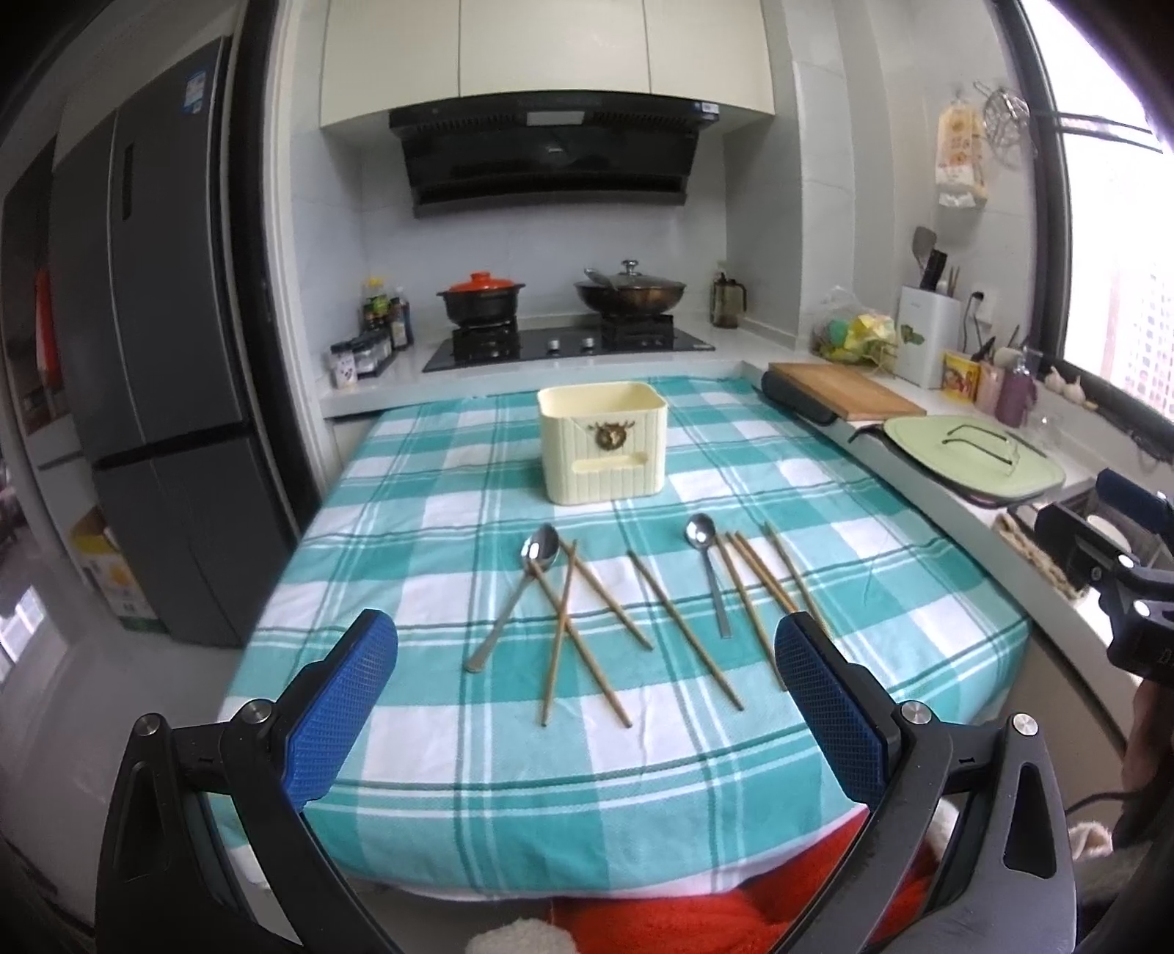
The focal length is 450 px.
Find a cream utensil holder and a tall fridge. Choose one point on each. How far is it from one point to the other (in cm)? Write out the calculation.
Cream utensil holder: pixel (601, 432), depth: about 54.5 cm
Tall fridge: pixel (205, 494), depth: about 89.7 cm
Offset in the image plane: about 103.1 cm
Depth offset = 89.7 - 54.5 = 35.2 cm
Distance = sqrt(offset in the image plane^2 + depth offset^2) = sqrt(103.1^2 + 35.2^2) = 108.9 cm
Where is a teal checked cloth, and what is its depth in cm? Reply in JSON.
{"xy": [454, 796], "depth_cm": 25.1}
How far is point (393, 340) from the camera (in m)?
1.28
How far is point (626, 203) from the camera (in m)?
1.30
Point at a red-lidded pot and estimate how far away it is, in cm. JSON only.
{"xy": [486, 299], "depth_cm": 109.0}
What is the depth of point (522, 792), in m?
0.26
